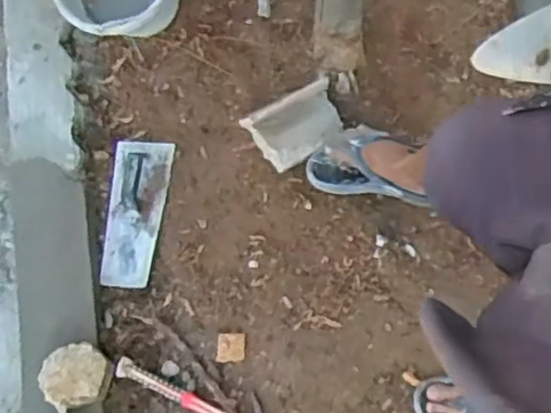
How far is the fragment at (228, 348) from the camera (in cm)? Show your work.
Edge pixels: (231, 332), (231, 363)
Physical size ≈ 5.7 cm
Apparent size = 363 − 332 = 31 px
Focal length ≈ 690 px
Distance from the camera = focal length × physical size / apparent size = 690 × 5.7 / 31 = 126.9 cm
